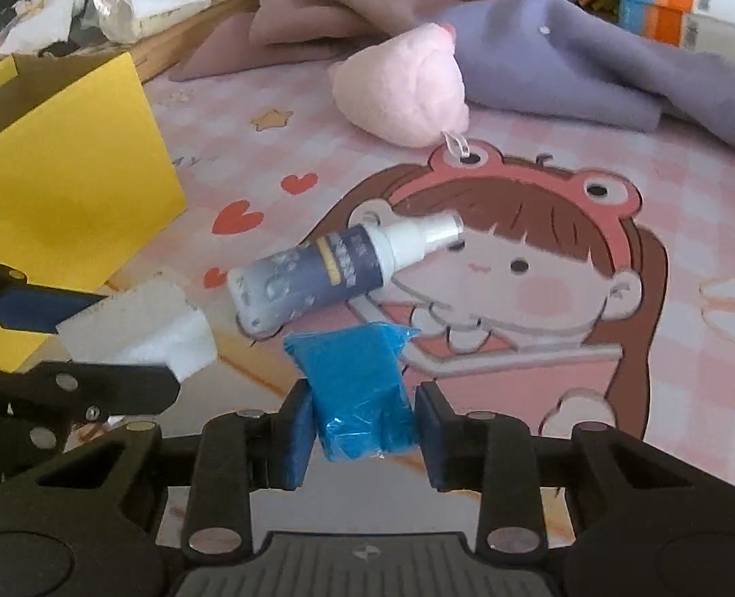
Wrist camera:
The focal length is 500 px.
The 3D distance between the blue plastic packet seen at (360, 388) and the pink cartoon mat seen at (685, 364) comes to 16.6 cm.
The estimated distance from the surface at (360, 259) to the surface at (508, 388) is 8.9 cm.
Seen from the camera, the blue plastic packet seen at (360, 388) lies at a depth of 13.2 cm.
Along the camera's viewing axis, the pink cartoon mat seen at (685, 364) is 20.2 cm out.
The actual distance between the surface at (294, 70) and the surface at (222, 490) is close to 46.3 cm.
